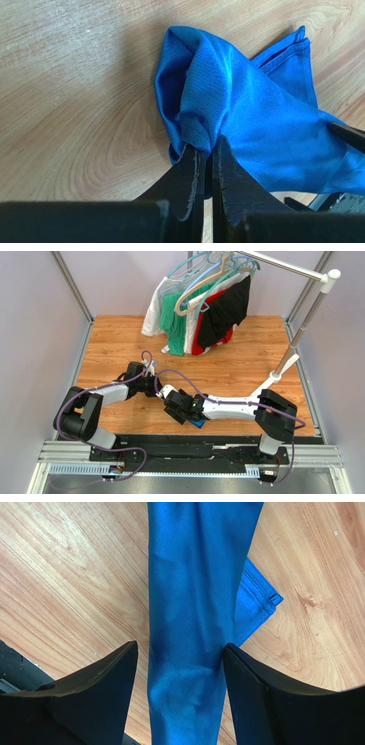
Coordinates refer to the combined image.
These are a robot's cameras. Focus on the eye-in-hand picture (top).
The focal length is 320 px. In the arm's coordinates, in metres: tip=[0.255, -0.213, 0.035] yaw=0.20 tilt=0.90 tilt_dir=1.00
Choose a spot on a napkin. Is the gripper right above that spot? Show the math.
Napkin: at (239, 107)
Where the gripper would land: (171, 125)
Gap right in the picture ≈ 0.025 m
Gap up in the picture ≈ 0.011 m
Picture right, in the arm's axes = (cos(yaw), sin(yaw)) = (cos(0.20), sin(0.20)) = (0.980, 0.199)
Picture up, in the arm's axes = (-sin(yaw), cos(yaw)) = (-0.199, 0.980)
Move = gap right × picture right + gap up × picture up = 0.025 × (0.980, 0.199) + 0.011 × (-0.199, 0.980) = (0.022, 0.016) m
Goal = tip + move = (0.255, -0.213) + (0.022, 0.016) = (0.277, -0.197) m
Length of the move = √(0.022² + 0.016²) = 0.027 m
Lined up (within 0.02 m)? 0.027 ≥ 0.02, so no
